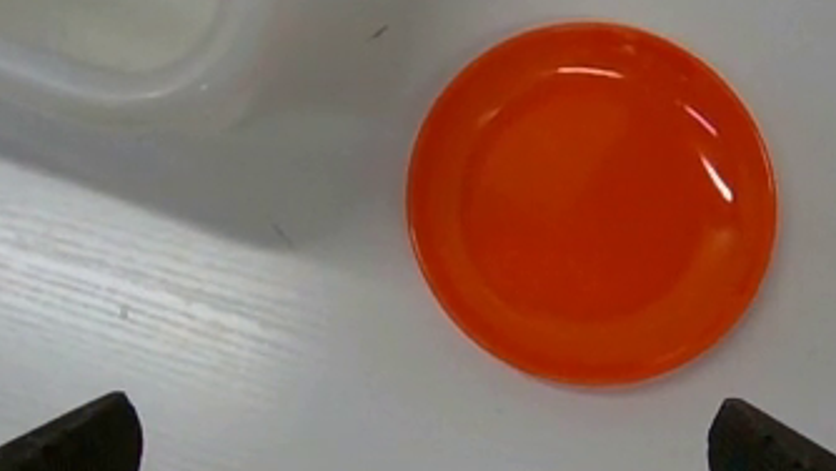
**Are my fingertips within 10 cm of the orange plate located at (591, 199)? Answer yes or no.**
no

